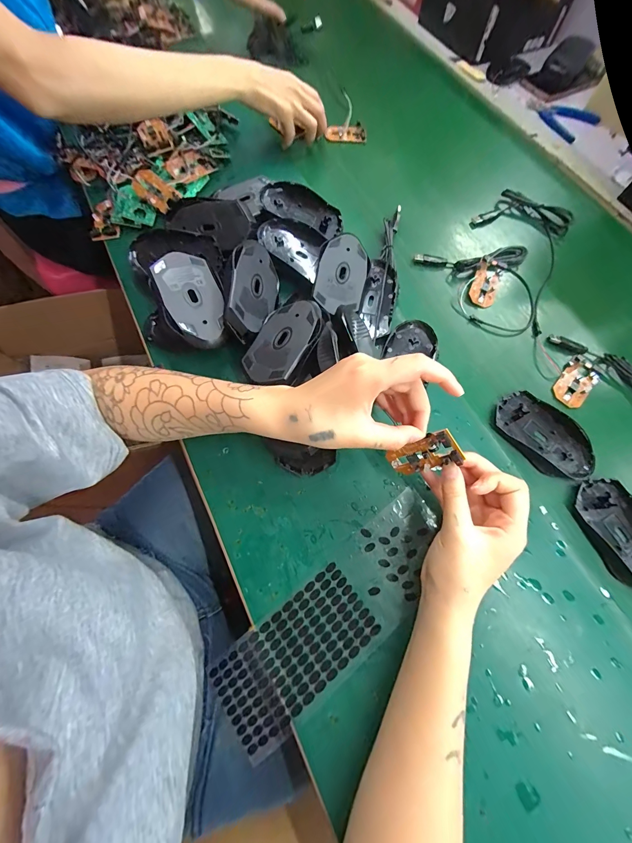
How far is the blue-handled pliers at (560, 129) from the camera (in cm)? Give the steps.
Edges: (538, 117), (600, 117)
True size across the view ≈ 11.4 cm
Size in pixels = 600 - 538 = 62 px
Focal length ≈ 320 px
Depth = focal length · true size / size in pixels = 320 · 11.4 / 62 = 58.8 cm
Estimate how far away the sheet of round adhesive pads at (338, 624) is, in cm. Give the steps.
Edges: (434, 514), (230, 724)
True size across the view ≈ 27.1 cm
Size in pixels = √((434 - 230)² + (724 - 514)²) = 293 px
Depth = focal length · true size / size in pixels = 320 · 27.1 / 293 = 29.6 cm
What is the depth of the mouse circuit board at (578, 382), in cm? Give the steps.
Edges: (590, 362), (560, 403)
True size across the view ≈ 6.2 cm
Size in pixels = √((590 - 560)² + (403 - 362)²) = 51 px
Depth = focal length · true size / size in pixels = 320 · 6.2 / 51 = 38.9 cm
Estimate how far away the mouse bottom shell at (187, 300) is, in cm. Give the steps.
Edges: (174, 251), (207, 349)
True size across the view ≈ 11.1 cm
Size in pixels = √((207 - 174)² + (349 - 251)²) = 103 px
Depth = focal length · true size / size in pixels = 320 · 11.1 / 103 = 34.5 cm
